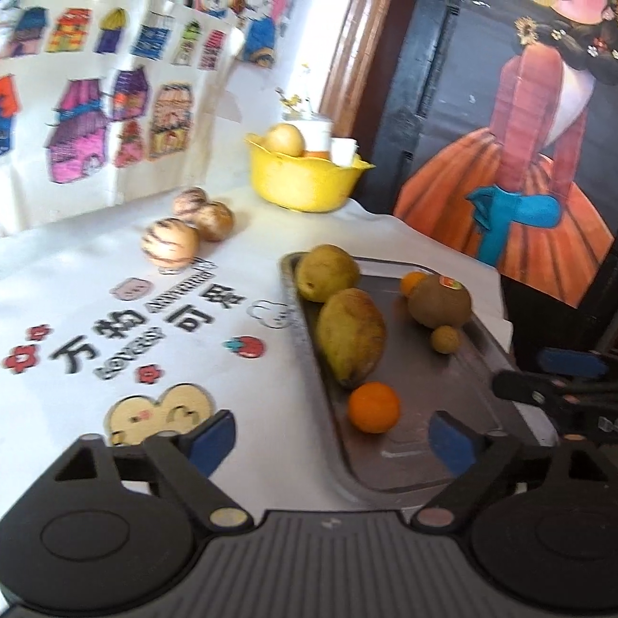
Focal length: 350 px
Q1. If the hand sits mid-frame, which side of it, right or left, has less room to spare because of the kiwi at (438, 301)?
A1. right

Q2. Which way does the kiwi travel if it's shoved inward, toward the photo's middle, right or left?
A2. left

